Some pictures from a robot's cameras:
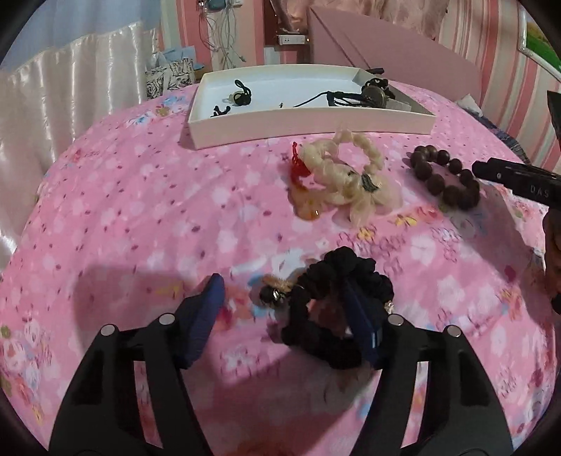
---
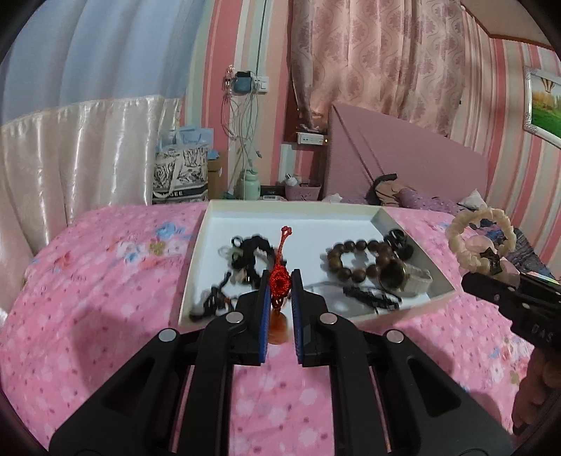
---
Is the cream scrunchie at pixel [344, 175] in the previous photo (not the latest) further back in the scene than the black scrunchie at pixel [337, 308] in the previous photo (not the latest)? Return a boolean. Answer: true
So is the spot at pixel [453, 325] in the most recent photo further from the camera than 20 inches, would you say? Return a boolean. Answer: false
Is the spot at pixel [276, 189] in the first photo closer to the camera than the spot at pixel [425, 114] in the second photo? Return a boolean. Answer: true
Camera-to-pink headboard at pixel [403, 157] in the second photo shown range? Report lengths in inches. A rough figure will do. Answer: 46 inches
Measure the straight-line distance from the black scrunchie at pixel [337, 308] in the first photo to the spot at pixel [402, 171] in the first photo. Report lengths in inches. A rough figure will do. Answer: 6 inches
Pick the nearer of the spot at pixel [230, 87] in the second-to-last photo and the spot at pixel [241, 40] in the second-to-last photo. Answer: the spot at pixel [230, 87] in the second-to-last photo
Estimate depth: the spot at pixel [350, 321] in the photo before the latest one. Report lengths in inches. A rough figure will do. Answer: 3 inches
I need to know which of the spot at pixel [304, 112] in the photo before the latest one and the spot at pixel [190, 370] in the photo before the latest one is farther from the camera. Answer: the spot at pixel [304, 112] in the photo before the latest one
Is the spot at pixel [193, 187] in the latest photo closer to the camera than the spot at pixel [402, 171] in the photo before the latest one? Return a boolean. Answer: false
